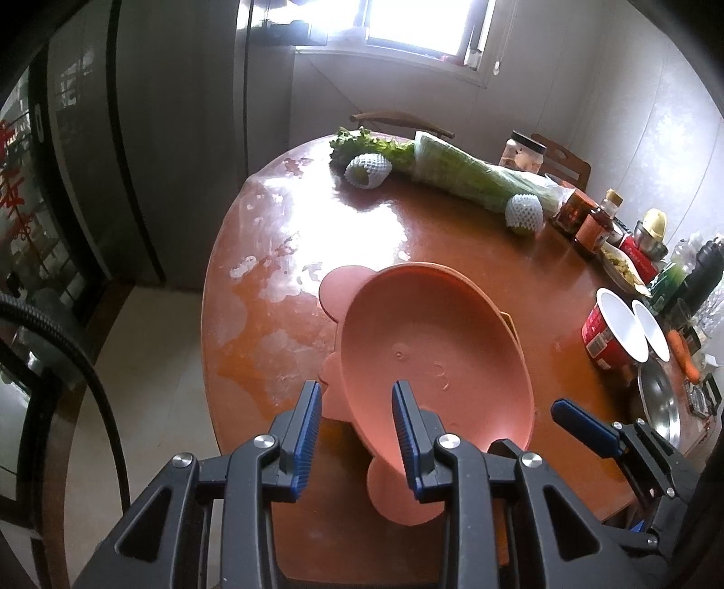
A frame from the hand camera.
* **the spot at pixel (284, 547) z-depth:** 11.6 centimetres.
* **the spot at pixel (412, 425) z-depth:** 9.0 centimetres.
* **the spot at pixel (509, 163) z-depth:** 50.6 centimetres.
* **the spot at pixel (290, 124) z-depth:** 108.9 centimetres.
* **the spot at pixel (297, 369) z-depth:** 19.1 centimetres.
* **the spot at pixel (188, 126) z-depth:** 55.3 centimetres.
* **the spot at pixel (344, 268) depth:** 18.1 centimetres.
